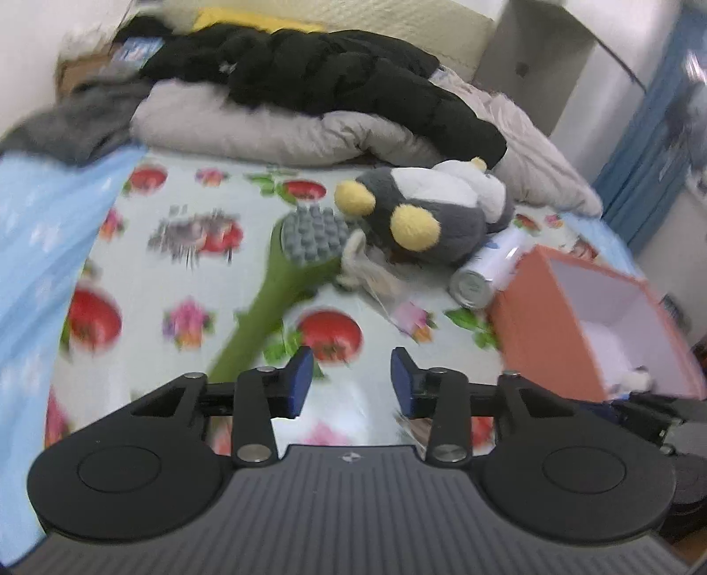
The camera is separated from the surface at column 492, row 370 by thirty-seven centimetres.
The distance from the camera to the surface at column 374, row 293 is thirty-eight centimetres.
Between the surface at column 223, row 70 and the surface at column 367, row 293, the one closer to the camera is the surface at column 367, row 293.
